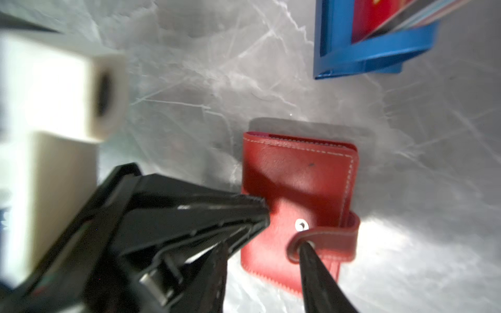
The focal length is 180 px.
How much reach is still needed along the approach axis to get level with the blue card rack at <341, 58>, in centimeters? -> Approx. 1.9 centimeters
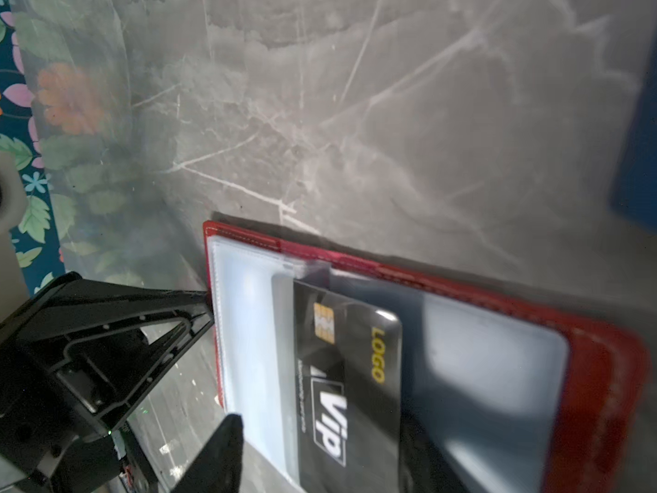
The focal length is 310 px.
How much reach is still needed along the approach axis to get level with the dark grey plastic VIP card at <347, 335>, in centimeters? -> Approx. 1.5 centimeters
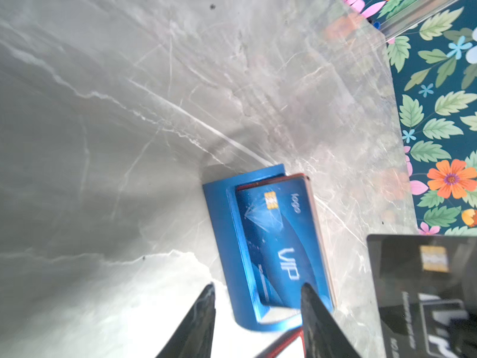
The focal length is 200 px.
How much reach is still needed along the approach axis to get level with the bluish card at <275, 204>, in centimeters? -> Approx. 4.6 centimeters
